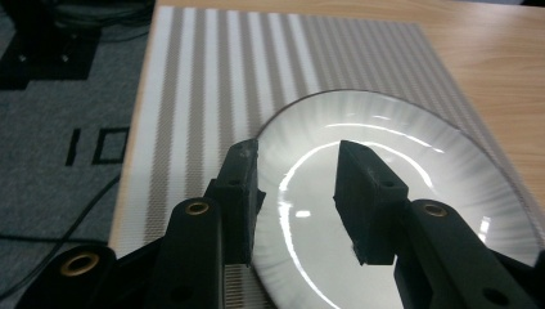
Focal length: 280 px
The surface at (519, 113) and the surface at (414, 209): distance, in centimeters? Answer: Estimated: 29.7cm.
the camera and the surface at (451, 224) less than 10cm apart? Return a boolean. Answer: True
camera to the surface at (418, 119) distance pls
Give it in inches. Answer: 8.3in from the camera.
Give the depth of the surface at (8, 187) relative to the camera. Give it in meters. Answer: 0.801m, roughly.
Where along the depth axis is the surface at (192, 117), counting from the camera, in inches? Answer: Around 8.6in.
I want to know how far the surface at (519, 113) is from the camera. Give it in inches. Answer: 10.8in from the camera.
